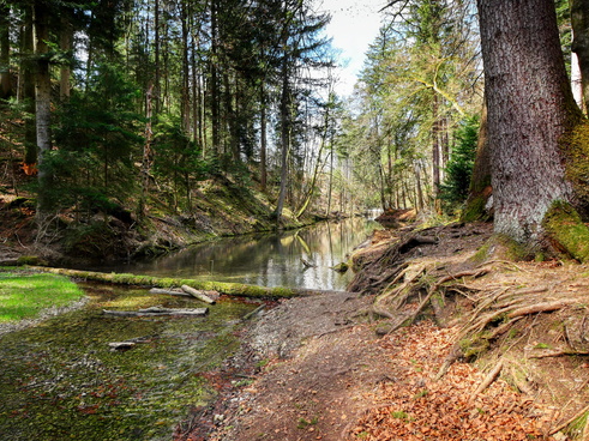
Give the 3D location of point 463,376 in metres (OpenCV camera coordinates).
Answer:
(1.55, 1.44, 3.09)

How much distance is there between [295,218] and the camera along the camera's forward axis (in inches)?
1479

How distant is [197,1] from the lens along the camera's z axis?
5.08m

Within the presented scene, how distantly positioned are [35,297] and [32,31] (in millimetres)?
12984

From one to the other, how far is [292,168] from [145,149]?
24535mm

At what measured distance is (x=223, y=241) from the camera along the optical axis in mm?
22322

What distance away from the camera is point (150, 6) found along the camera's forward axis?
25.7 meters

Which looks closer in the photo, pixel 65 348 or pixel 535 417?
pixel 535 417

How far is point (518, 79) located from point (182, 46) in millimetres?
26526

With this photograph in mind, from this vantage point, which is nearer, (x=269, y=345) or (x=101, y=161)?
(x=269, y=345)

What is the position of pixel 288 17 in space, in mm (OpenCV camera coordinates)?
(-111, -3279, 5344)

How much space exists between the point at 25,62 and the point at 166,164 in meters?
8.40

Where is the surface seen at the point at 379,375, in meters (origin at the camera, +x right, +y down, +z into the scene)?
(0.87, 1.61, 3.47)

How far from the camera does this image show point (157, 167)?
20199 millimetres

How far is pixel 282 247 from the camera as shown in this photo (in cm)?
2021

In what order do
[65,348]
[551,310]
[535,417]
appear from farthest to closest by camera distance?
[65,348] → [551,310] → [535,417]

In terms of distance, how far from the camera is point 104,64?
13.3 metres

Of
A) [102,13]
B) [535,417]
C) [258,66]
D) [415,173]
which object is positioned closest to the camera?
[535,417]

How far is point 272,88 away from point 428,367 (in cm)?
3008

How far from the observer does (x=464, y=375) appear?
3.10 meters

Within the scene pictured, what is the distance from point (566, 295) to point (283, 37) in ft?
17.0

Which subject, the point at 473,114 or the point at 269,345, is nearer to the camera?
the point at 269,345

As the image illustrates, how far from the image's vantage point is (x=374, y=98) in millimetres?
16141
